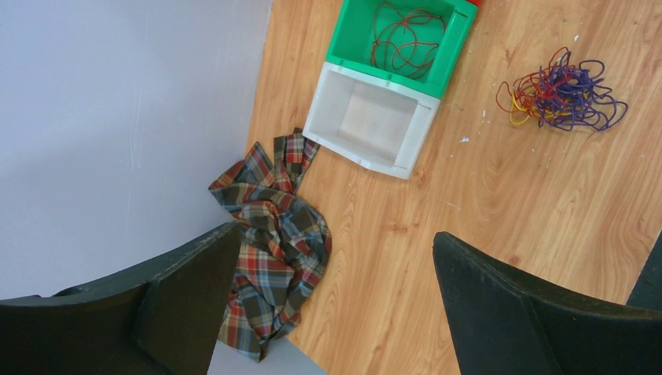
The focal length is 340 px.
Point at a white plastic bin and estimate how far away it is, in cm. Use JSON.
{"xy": [371, 116], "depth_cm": 56.0}
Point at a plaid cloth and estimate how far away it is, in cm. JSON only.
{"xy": [286, 244], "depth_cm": 65.4}
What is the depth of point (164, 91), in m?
0.60
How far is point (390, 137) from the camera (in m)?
0.54
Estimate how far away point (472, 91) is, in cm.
45.9
